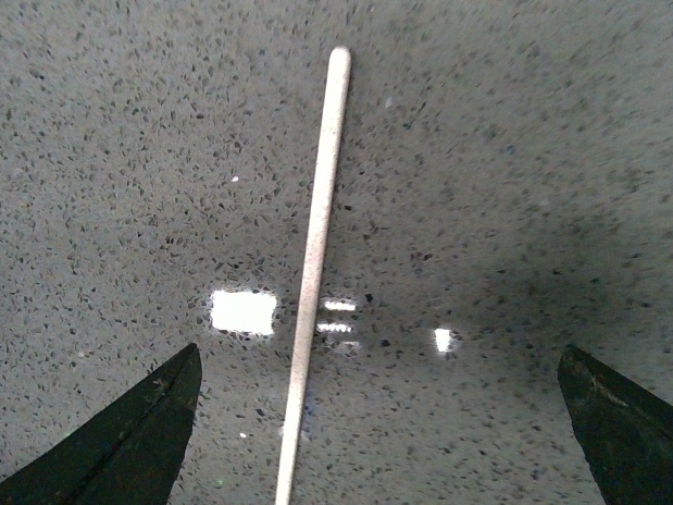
* **depth of the spot at pixel (532, 426):** 15.6 centimetres
* **sensor-to-spot at pixel (394, 287) distance:** 15.8 centimetres
* **depth reading for the chopsticks at (313, 254):** 15.5 centimetres
* **farther of the spot at pixel (376, 205) and the spot at pixel (57, 436):** The spot at pixel (57, 436)
* **the spot at pixel (100, 463) → the spot at pixel (619, 34) length:** 18.0 centimetres
* **the spot at pixel (619, 34) camera distance:** 14.0 centimetres
* **depth of the spot at pixel (266, 50):** 15.5 centimetres
